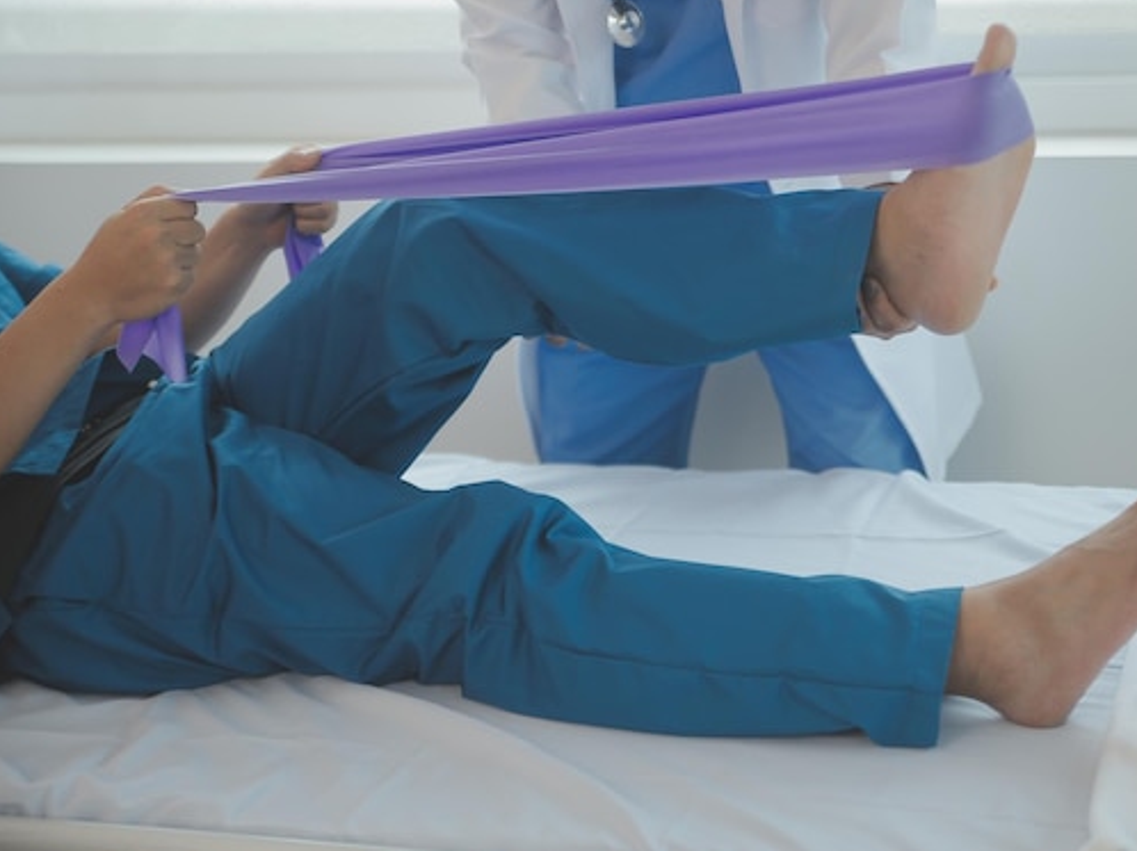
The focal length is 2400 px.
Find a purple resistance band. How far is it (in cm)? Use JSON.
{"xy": [651, 154], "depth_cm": 191.0}
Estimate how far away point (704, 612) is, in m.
1.976
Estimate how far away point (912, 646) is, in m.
1.934
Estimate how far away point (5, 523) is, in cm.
209.8
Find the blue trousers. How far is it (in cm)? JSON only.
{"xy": [471, 566], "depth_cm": 201.9}
